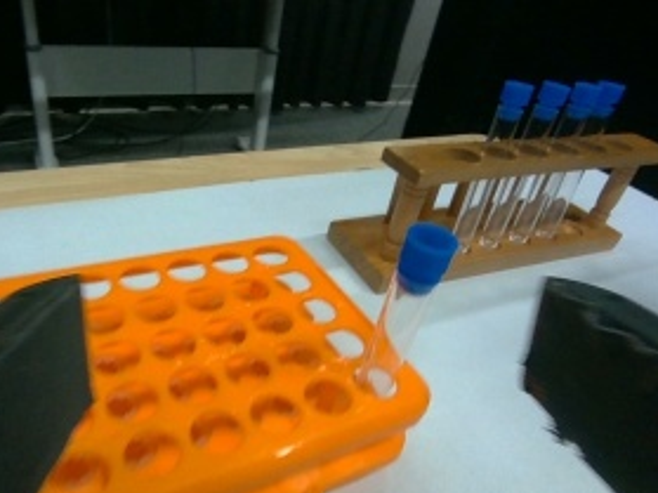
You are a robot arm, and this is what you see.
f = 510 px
> Look at the wooden rack at column 430, row 166. Is the blue cap at column 430, row 244 farther from the camera than that, or closer?
closer
> Which horizontal direction in the frame leads the orange plastic rack at column 232, row 423 to the wooden rack at column 430, row 166?
right
> Toward the blue cap at column 430, row 244: must the orange plastic rack at column 232, row 423 shift left or right in the frame?
right
> From where the camera sits, is the orange plastic rack at column 232, row 423 farther or closer than the wooden rack at column 430, row 166?
closer
> For reaching the blue cap at column 430, row 244, does the orange plastic rack at column 232, row 423 go up or down in the picture?
up
> Down or up: in the picture, where is the wooden rack at column 430, row 166 compared with the orange plastic rack at column 232, row 423?
up
> Based on the image, is the blue cap at column 430, row 244 less than 3.2 cm across? Answer yes or no.
yes
